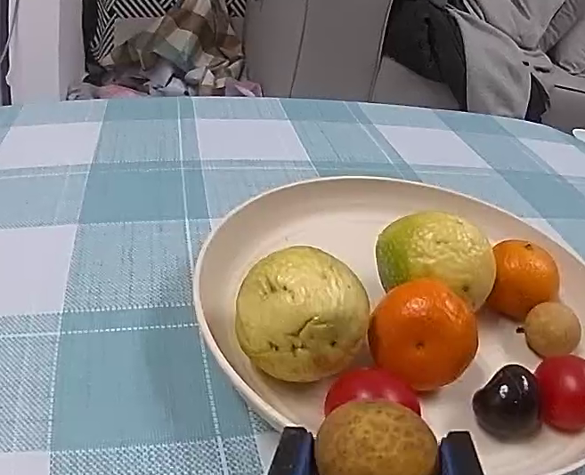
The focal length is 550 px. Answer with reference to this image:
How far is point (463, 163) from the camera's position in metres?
0.41

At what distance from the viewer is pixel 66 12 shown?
3.846 feet

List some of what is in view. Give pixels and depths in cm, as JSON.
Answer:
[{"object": "small brown round fruit", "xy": [376, 458], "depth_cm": 10.3}]

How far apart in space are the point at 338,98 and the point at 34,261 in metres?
0.96

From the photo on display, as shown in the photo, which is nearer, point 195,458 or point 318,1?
point 195,458

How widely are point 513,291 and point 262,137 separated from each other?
231mm

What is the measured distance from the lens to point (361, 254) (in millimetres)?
275

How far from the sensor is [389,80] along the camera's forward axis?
1.13 m

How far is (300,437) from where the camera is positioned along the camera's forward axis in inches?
4.46

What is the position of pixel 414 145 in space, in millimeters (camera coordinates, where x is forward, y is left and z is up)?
(429, -96, 75)

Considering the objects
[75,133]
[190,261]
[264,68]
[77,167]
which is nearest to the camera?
[190,261]

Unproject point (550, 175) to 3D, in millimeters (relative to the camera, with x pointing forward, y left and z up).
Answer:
(425, -215, 57)

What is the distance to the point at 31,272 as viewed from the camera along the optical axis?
0.802ft

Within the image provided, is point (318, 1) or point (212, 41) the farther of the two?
point (212, 41)

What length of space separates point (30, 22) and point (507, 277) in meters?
1.21

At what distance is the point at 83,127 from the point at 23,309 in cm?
20.5

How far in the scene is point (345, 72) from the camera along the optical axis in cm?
110.0

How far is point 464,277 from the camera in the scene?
0.693ft
